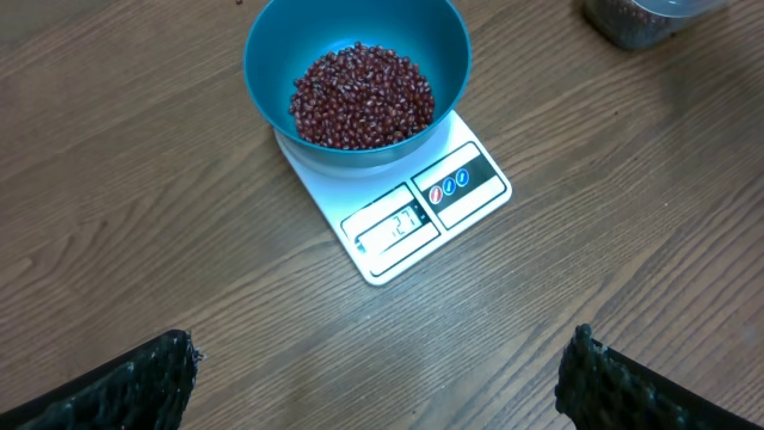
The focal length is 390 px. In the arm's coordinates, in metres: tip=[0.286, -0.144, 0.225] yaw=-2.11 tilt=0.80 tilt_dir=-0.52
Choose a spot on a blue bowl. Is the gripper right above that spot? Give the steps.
Blue bowl: at (303, 29)
Where the gripper would land: (385, 354)
Error right in the picture ≈ -0.071 m
Error up in the picture ≈ 0.257 m
Picture right, in the arm's axes = (cos(yaw), sin(yaw)) = (cos(-2.11), sin(-2.11)) = (-0.513, -0.858)
Picture up, in the arm's axes = (-sin(yaw), cos(yaw)) = (0.858, -0.513)
Move = error right × picture right + error up × picture up = -0.071 × (-0.513, -0.858) + 0.257 × (0.858, -0.513) = (0.257, -0.071) m
Target = tip + move = (0.286, -0.144) + (0.257, -0.071) = (0.543, -0.215) m
Distance to move = √(0.257² + (-0.071)²) = 0.267 m
Lined up (within 0.02 m)? 0.267 ≥ 0.02, so no
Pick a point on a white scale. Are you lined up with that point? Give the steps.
White scale: at (399, 207)
Where the gripper would land: (385, 354)
Error right in the picture ≈ 0.011 m
Error up in the picture ≈ 0.120 m
Picture right, in the arm's axes = (cos(yaw), sin(yaw)) = (cos(-2.11), sin(-2.11)) = (-0.513, -0.858)
Picture up, in the arm's axes = (-sin(yaw), cos(yaw)) = (0.858, -0.513)
Move = error right × picture right + error up × picture up = 0.011 × (-0.513, -0.858) + 0.120 × (0.858, -0.513) = (0.097, -0.071) m
Target = tip + move = (0.286, -0.144) + (0.097, -0.071) = (0.383, -0.215) m
Distance to move = √(0.097² + (-0.071)²) = 0.120 m
Lined up (within 0.02 m)? 0.120 ≥ 0.02, so no
